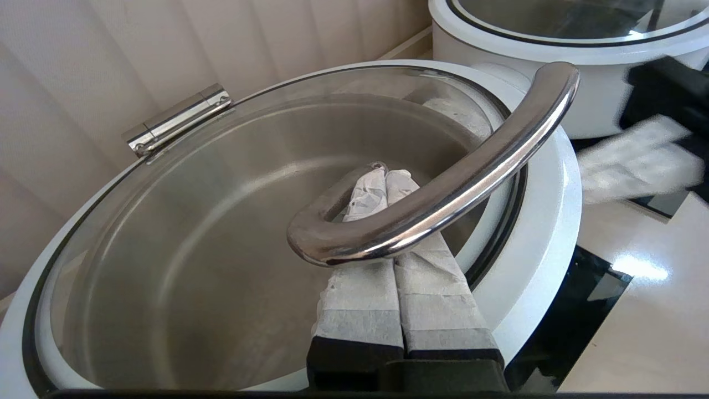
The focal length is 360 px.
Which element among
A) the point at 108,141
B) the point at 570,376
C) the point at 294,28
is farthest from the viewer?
the point at 294,28

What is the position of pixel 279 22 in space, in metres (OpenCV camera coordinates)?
(-0.091, -0.224, 0.445)

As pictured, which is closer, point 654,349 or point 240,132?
point 654,349

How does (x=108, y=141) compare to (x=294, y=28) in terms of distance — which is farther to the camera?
(x=294, y=28)

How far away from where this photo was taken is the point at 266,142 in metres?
0.385

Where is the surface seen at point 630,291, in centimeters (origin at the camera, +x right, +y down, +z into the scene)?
(24.0, 7.5, 31.1)

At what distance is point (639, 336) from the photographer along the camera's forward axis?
0.288m

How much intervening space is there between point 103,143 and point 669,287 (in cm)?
56.4

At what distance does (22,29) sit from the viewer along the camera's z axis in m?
0.302

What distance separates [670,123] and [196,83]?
435 millimetres

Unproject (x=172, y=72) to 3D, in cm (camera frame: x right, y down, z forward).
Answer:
(-20.0, -14.6, 39.8)

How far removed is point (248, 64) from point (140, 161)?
188 mm

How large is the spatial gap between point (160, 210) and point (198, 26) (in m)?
0.204

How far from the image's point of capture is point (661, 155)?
8.27 inches

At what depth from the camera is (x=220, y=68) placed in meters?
0.430

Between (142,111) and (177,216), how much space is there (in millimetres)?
139

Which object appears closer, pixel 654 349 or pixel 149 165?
pixel 654 349

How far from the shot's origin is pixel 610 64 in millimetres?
327

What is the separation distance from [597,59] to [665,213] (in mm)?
166

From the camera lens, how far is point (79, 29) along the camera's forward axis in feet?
1.067

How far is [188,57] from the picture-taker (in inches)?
15.74

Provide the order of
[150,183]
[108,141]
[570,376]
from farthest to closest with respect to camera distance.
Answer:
[108,141]
[150,183]
[570,376]

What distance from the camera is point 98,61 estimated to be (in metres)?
0.348
